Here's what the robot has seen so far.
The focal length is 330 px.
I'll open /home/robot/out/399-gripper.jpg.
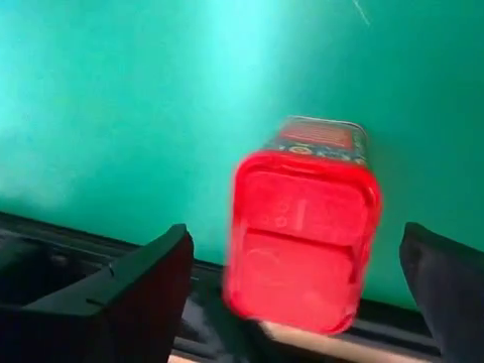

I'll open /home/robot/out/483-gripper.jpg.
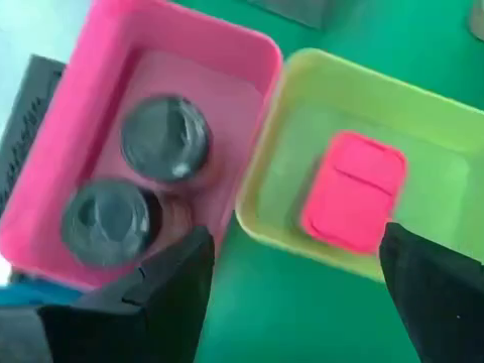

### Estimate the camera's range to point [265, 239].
200mm

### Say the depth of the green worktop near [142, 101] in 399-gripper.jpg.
206mm

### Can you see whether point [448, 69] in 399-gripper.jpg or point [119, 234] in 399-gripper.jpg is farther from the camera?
Point [119, 234] in 399-gripper.jpg

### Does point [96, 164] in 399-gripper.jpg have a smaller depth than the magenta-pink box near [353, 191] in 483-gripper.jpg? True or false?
False

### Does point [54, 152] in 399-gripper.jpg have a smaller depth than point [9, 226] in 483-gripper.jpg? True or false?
False

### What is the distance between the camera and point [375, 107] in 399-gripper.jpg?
166mm

